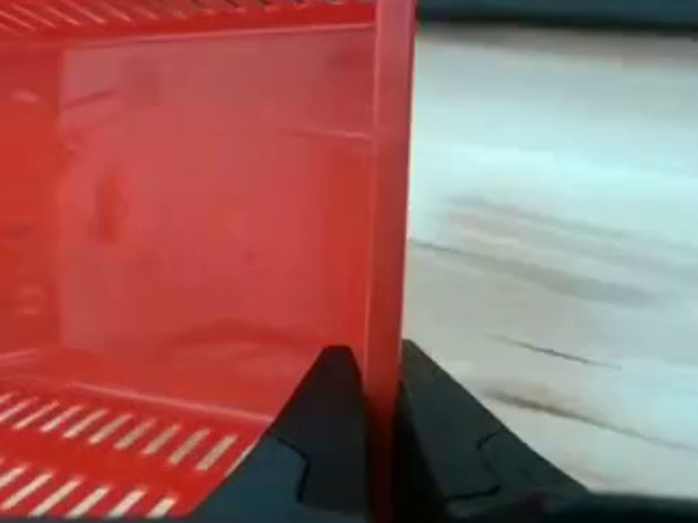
Q1. Camera-to-pixel column 593, row 452 range (mm)? Number only.
A1. 275

Q2. Pixel column 491, row 111 or pixel column 601, row 374, farther from camera?
A2. pixel column 491, row 111

Q3. Depth of pixel column 219, row 154 from the viewer (mm)? Number only.
A3. 178

Q4. Check whether the distance from the camera to pixel column 495, row 325 exceeds 170 mm.
A4. Yes

Q5. How far away does pixel column 323, row 156 sit from the point where this was shot (mm)? Number only.
A5. 170

